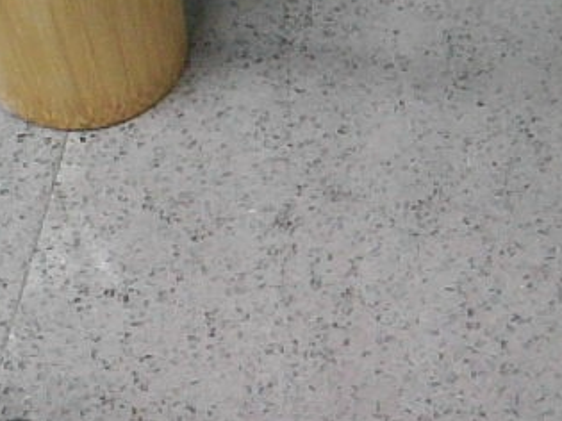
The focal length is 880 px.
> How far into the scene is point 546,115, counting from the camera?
Point 546,115 sits about 13.1 inches away.
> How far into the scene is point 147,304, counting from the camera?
Point 147,304 sits about 11.6 inches away.
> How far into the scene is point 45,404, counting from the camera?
Point 45,404 sits about 10.9 inches away.
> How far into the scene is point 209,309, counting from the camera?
Point 209,309 sits about 11.5 inches away.
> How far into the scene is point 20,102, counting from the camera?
Point 20,102 sits about 12.8 inches away.
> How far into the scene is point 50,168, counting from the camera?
Point 50,168 sits about 12.8 inches away.
